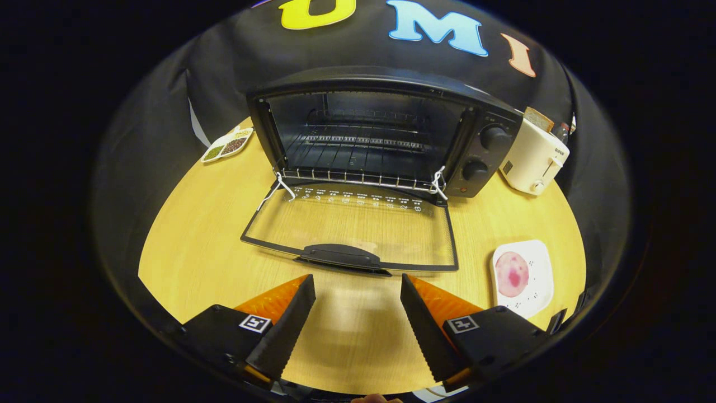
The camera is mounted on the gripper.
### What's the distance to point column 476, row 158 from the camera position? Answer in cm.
18.8 cm

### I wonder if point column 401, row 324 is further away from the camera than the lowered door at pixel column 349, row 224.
no

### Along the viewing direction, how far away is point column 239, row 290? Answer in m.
0.178 m

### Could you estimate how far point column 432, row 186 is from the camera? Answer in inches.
9.2 in

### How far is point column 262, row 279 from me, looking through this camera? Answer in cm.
19.5 cm

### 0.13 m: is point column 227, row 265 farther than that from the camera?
yes

